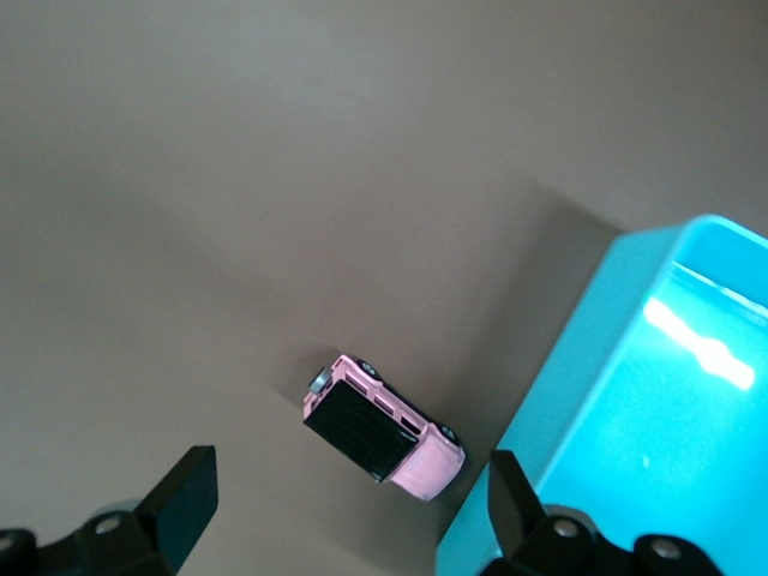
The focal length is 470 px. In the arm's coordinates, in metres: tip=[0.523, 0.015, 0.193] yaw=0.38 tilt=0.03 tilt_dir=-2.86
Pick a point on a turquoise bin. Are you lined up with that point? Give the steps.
Turquoise bin: pixel (639, 429)
Where the gripper would land: (377, 340)
Gap right in the picture ≈ 0.196 m
Gap up in the picture ≈ -0.070 m
Picture right, in the arm's axes = (cos(yaw), sin(yaw)) = (cos(0.38), sin(0.38)) = (0.929, 0.371)
Picture up, in the arm's axes = (-sin(yaw), cos(yaw)) = (-0.371, 0.929)
Move = gap right * picture right + gap up * picture up = 0.196 * (0.929, 0.371) + (-0.070) * (-0.371, 0.929) = (0.208, 0.008) m
Goal = tip + move = (0.523, 0.015) + (0.208, 0.008) = (0.731, 0.023) m
Distance to move = sqrt(0.208^2 + 0.008^2) = 0.208 m
Lined up (within 0.02 m)? 0.208 >= 0.02, so no
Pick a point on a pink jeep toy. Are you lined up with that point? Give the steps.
Pink jeep toy: pixel (353, 408)
Where the gripper would land: (377, 340)
Gap right in the picture ≈ -0.016 m
Gap up in the picture ≈ -0.038 m
Picture right, in the arm's axes = (cos(yaw), sin(yaw)) = (cos(0.38), sin(0.38)) = (0.929, 0.371)
Picture up, in the arm's axes = (-sin(yaw), cos(yaw)) = (-0.371, 0.929)
Move = gap right * picture right + gap up * picture up = -0.016 * (0.929, 0.371) + (-0.038) * (-0.371, 0.929) = (-0.001, -0.041) m
Goal = tip + move = (0.523, 0.015) + (-0.001, -0.041) = (0.522, -0.026) m
Distance to move = sqrt((-0.001)^2 + (-0.041)^2) = 0.041 m
Lined up (within 0.02 m)? 0.041 >= 0.02, so no
